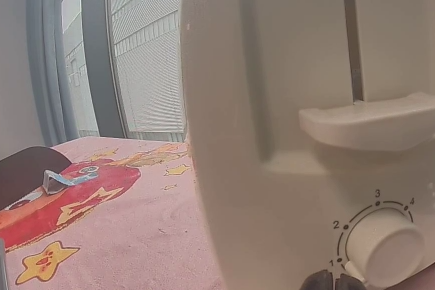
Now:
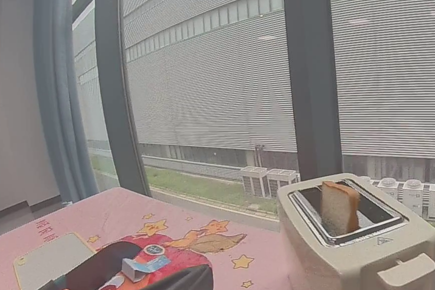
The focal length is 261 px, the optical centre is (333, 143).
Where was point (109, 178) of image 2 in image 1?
hidden
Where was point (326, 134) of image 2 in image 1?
hidden
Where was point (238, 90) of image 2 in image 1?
hidden
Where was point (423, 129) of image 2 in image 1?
hidden
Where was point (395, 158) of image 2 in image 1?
hidden
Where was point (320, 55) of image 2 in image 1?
out of view
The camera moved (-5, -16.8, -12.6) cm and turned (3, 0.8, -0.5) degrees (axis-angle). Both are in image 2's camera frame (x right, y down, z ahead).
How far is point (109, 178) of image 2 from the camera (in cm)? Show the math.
Same point in image 1: hidden, so can't triangulate
Depth by eye ≈ 185.8 cm
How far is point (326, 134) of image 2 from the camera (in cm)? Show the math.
Same point in image 1: hidden, so can't triangulate
Depth by eye ≈ 78.9 cm
